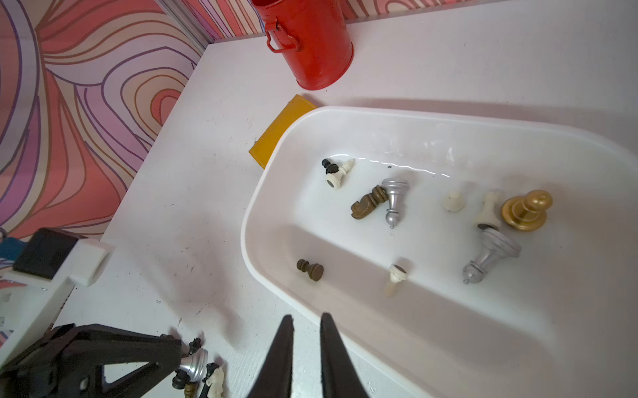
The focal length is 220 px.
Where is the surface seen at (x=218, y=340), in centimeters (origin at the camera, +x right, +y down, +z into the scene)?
(-10.5, 15.7, 26.5)

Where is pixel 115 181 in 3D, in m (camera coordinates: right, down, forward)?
(-0.453, -0.037, 0.526)

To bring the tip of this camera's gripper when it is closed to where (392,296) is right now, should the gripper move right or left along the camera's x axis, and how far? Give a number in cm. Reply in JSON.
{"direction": "right", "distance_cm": 7.5}

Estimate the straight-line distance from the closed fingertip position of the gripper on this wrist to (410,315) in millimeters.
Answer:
134

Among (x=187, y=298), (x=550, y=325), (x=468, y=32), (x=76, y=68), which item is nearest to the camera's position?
(x=550, y=325)

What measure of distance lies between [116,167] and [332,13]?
0.557 metres

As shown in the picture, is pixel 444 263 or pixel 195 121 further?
pixel 195 121

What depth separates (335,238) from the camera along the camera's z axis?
0.240m

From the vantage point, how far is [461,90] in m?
0.237

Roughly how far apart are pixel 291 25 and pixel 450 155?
0.219 metres

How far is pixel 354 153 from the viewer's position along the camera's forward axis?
26.0cm

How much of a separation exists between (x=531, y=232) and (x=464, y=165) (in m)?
0.066

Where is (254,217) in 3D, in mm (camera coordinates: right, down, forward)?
(-55, 18, 227)

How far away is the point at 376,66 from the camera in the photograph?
0.300 meters

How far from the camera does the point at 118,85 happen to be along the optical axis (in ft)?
1.604

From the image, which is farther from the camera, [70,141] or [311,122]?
[70,141]

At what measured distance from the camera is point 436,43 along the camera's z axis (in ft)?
0.885

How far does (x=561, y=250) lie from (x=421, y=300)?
0.102m

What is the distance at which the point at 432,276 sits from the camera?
0.190m

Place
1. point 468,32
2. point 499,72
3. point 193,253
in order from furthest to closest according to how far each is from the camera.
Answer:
point 193,253 → point 468,32 → point 499,72

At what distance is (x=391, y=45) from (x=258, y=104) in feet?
0.725

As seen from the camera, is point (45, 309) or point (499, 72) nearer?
point (45, 309)

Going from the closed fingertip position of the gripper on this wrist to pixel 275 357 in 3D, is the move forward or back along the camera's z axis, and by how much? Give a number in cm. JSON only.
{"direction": "back", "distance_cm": 2.5}

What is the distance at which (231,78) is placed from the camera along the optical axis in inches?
18.14

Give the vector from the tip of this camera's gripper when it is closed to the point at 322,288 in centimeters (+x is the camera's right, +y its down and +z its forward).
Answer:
(1.5, 3.6, 13.5)

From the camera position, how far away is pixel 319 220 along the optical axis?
0.257m

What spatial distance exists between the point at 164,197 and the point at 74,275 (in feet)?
0.885
